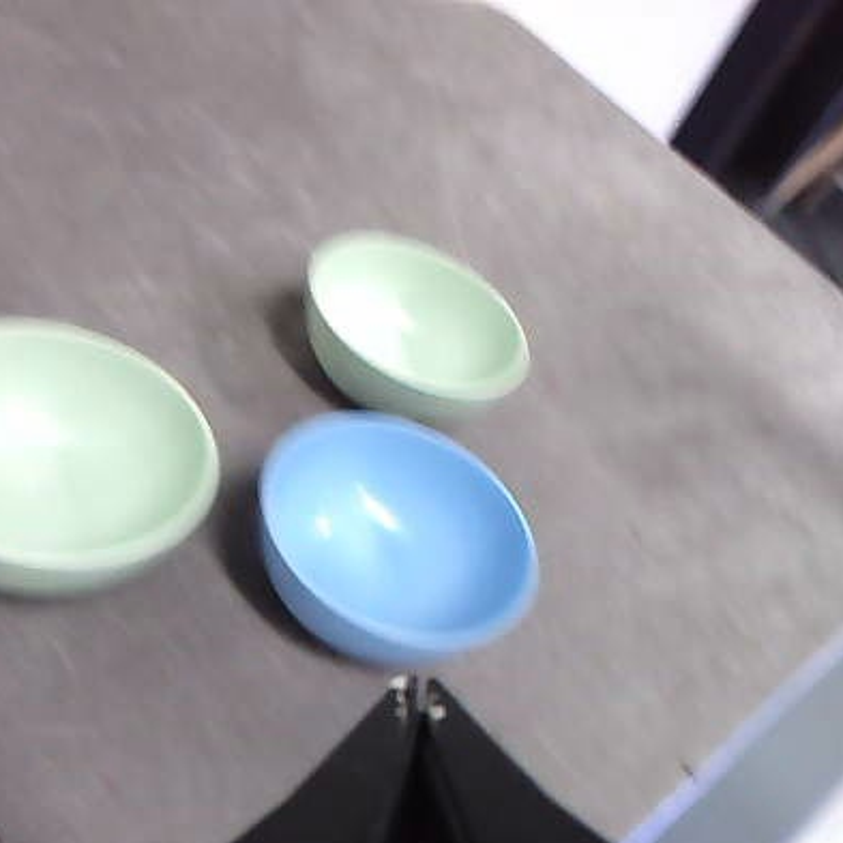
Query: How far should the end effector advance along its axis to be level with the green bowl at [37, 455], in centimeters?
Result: Looks like 31.8 cm.
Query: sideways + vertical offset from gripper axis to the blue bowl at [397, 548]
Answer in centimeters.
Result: The alignment correction needed for the blue bowl at [397, 548] in the gripper frame is 1.0 cm to the left and 12.1 cm down.
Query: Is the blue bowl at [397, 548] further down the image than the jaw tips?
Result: No.
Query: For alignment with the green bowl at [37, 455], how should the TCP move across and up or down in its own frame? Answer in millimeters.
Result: The gripper should go 175 mm to the left and 60 mm down.
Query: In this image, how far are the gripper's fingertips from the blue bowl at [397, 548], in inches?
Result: Looks like 14.7 in.
